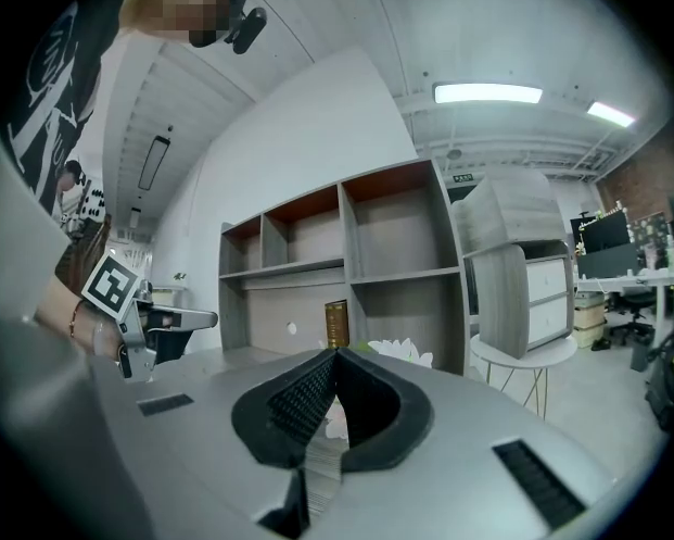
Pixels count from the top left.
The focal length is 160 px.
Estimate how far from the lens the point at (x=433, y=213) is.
I'd estimate 44.0 cm.
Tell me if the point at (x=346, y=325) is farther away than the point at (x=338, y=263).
No
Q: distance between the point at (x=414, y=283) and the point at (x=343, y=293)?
roughly 22.6 cm
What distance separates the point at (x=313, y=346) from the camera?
That's 57.3 cm.
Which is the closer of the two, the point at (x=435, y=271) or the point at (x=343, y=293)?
I'd say the point at (x=435, y=271).
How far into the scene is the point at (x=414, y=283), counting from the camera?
45.9 cm or so.
